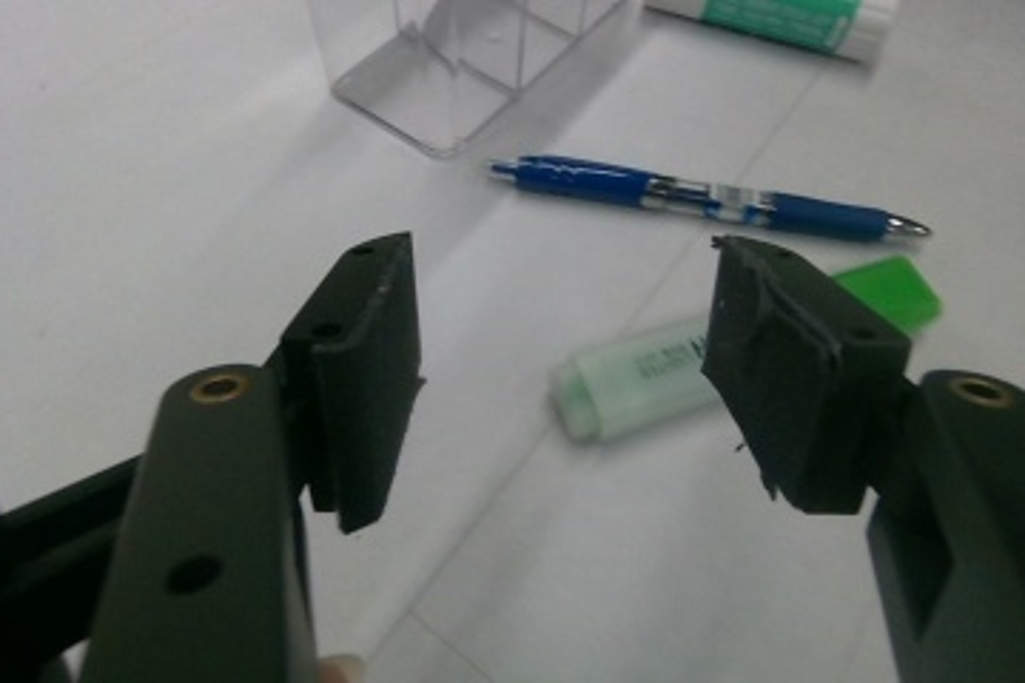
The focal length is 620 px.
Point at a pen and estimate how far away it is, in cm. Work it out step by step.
Position in the image: (542, 175)
Opposite edges: (490, 165), (929, 234)
Size in the image = sqrt((929 - 490)^2 + (234 - 165)^2) = 444 px
Real size: about 14.9 cm
Distance = focal length * real size / size in the image = 620 * 14.9 / 444 = 20.8 cm
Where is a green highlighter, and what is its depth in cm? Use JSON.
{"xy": [630, 382], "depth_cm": 16.4}
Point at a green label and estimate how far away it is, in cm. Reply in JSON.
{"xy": [801, 27], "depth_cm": 24.3}
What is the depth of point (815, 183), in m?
0.221
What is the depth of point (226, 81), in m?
0.229
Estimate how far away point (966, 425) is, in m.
0.070
